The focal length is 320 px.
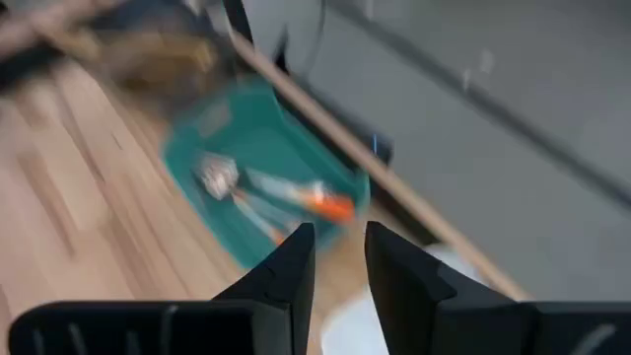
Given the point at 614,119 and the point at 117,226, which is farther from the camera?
the point at 614,119

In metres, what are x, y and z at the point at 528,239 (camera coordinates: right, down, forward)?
(0.808, 0.225, 1.182)

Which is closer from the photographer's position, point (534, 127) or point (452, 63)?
point (534, 127)

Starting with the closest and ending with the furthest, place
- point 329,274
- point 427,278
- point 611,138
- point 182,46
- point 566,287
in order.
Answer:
point 427,278
point 329,274
point 182,46
point 566,287
point 611,138

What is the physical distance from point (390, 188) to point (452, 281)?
307mm

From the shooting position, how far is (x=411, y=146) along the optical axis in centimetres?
138.5

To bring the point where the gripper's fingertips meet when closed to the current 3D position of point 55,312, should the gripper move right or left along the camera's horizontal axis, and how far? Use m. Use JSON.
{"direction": "left", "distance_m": 0.040}

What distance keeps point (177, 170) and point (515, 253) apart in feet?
4.069

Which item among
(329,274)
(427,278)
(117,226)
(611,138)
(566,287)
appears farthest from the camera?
(611,138)

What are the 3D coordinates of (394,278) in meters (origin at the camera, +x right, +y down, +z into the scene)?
(0.021, 0.026, 0.082)

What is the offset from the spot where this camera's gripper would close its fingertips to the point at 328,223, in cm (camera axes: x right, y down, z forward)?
(0.7, 3.1, 24.6)

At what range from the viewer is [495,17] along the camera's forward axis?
5.617 ft

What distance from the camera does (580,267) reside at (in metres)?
1.128

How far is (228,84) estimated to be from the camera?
1.526ft

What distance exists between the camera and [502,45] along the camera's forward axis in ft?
5.316

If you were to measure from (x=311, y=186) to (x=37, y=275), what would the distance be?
32.9 centimetres

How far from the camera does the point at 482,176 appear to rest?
1.306 meters

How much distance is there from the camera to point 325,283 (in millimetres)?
339

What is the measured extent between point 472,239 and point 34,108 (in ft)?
4.236

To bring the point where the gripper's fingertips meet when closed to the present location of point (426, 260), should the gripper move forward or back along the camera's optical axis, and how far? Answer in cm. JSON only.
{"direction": "back", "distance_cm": 3.2}

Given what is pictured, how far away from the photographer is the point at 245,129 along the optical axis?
1.348ft

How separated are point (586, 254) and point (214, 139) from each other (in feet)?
4.537

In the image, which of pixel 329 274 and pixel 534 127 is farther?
pixel 534 127

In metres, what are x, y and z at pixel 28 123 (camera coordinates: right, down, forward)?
(-0.419, -0.081, 0.466)

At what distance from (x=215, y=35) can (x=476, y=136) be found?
124.5cm

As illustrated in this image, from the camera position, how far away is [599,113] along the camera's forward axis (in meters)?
1.413

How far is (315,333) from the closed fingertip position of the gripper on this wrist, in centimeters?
24.9
